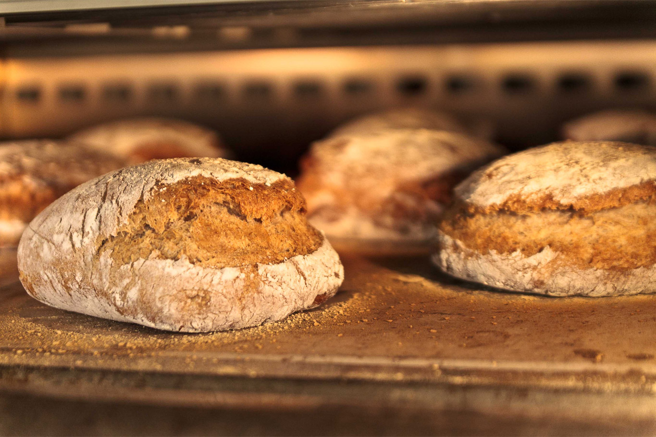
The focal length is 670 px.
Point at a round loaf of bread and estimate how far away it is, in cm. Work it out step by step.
Location: (180, 247)
Endpoints: (20, 247), (332, 249)
Size in pixels = √((332 − 20)² + (249 − 247)²) = 312 px
Real size ≈ 21.0 cm
Distance from the camera = focal length × real size / size in pixels = 670 × 21.0 / 312 = 45.1 cm
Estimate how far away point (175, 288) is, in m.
0.425
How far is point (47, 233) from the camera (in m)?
0.472
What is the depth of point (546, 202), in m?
0.497
